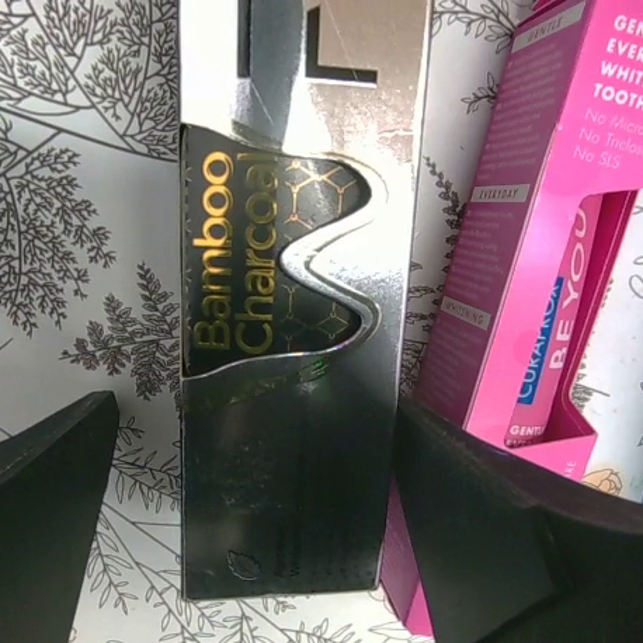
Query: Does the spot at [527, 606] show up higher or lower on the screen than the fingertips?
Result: lower
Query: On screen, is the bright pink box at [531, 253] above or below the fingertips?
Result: above
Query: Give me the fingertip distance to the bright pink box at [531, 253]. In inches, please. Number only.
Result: 3.1
